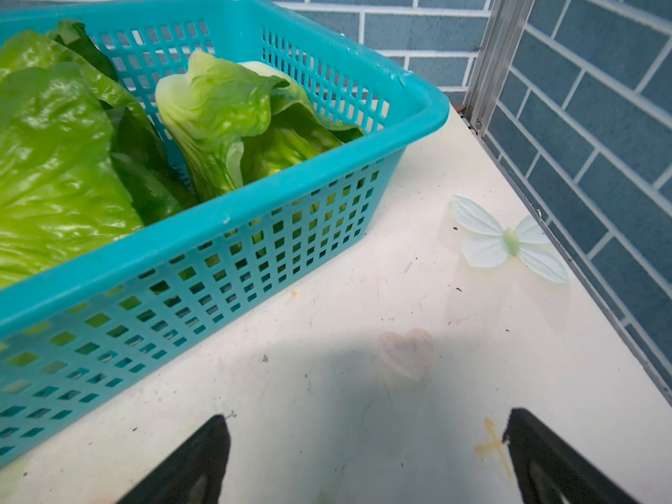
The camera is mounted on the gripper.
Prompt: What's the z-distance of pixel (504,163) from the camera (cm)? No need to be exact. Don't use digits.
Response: thirty-nine centimetres

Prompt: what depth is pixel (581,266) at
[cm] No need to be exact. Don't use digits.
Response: twenty-eight centimetres

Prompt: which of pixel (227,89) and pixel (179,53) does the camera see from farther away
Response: pixel (179,53)

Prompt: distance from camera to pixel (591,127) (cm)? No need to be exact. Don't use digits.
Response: twenty-six centimetres

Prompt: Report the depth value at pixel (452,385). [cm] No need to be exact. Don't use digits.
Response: sixteen centimetres

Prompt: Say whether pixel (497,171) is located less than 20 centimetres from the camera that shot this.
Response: no

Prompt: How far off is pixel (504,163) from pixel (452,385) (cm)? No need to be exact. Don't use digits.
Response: thirty-four centimetres

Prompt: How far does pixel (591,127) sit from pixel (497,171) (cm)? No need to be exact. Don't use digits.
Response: nine centimetres

